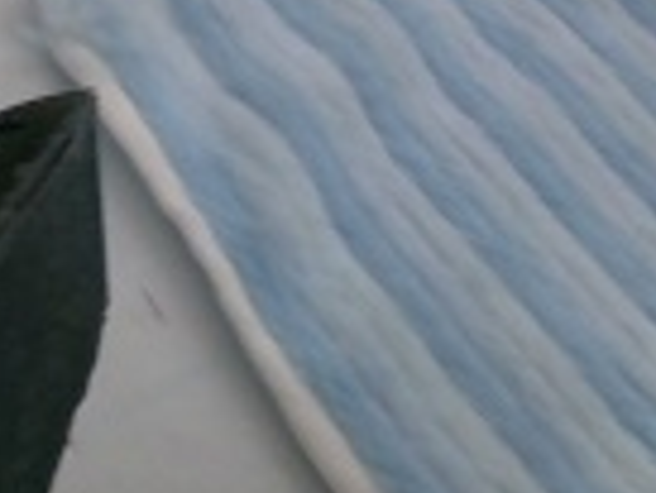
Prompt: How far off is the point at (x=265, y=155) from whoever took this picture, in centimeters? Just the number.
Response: 17.5

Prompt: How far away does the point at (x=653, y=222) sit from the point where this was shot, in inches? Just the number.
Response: 7.4

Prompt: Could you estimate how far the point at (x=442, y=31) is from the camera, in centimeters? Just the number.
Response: 20.6

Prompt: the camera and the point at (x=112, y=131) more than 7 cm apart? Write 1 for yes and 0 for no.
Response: 1

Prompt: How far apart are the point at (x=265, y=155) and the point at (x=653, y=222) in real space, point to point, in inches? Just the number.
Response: 2.8

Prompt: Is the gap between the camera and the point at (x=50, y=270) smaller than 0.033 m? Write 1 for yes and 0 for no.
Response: 0

